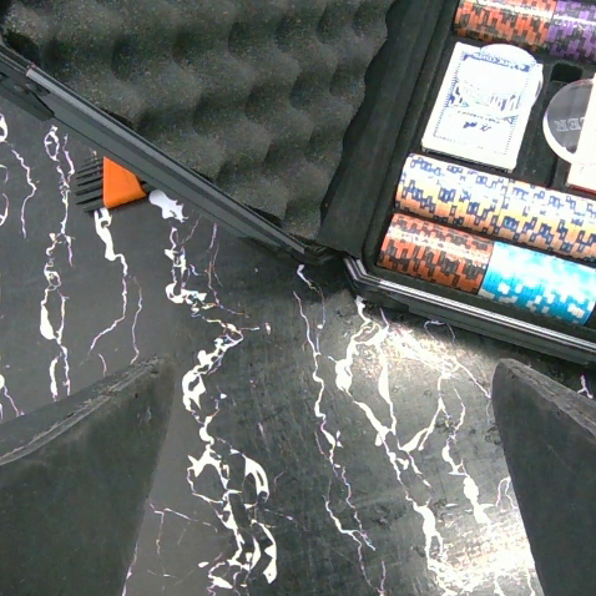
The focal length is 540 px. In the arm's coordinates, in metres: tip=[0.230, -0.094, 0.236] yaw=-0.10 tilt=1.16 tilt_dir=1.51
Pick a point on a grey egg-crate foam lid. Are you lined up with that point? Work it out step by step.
Grey egg-crate foam lid: at (226, 75)
Going straight down, the gripper lands at: (361, 421)
Offset right in the image: about -0.067 m
Offset up in the image: about 0.173 m
Image right, in the arm's axes = (cos(yaw), sin(yaw)) = (cos(-0.10), sin(-0.10)) = (0.995, -0.100)
Image up, in the arm's axes = (-sin(yaw), cos(yaw)) = (0.100, 0.995)
Move = offset right * image right + offset up * image up = -0.067 * (0.995, -0.100) + 0.173 * (0.100, 0.995) = (-0.049, 0.179) m
New position = tip + move = (0.230, -0.094) + (-0.049, 0.179) = (0.181, 0.085) m
Distance to move = sqrt((-0.049)^2 + 0.179^2) = 0.186 m
Lined up (within 0.02 m)? 0.186 >= 0.02, so no
